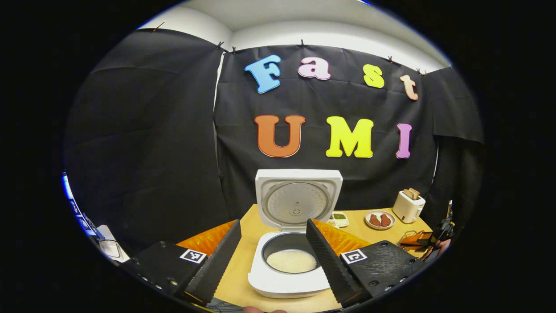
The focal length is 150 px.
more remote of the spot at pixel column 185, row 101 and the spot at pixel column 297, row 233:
spot at pixel column 185, row 101
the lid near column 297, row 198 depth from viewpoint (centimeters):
37.5
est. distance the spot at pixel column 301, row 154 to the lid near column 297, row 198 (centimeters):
53.6
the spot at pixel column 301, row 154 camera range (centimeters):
88.2
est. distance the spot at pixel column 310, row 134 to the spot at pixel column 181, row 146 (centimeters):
76.8
